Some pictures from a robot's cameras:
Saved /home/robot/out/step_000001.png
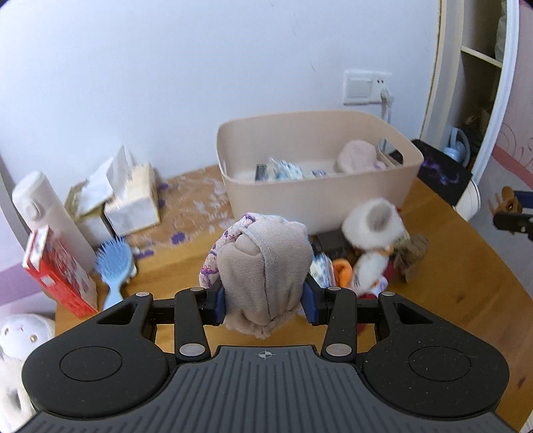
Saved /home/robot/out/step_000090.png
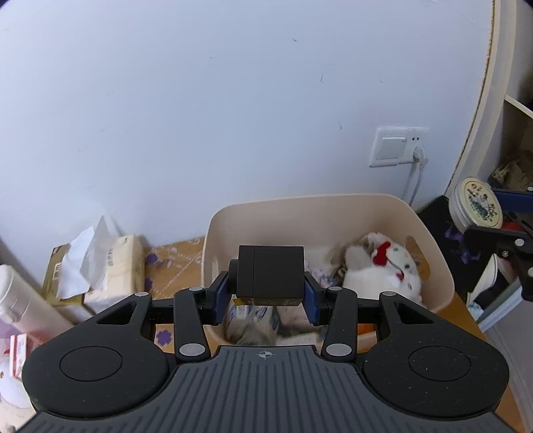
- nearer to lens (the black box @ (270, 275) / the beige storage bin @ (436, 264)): the black box
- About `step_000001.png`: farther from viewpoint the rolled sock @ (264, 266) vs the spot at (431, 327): the rolled sock @ (264, 266)
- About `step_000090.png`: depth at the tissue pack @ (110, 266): 31.2 cm
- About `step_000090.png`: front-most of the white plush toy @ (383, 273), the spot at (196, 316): the spot at (196, 316)
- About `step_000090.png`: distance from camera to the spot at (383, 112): 39.2 cm
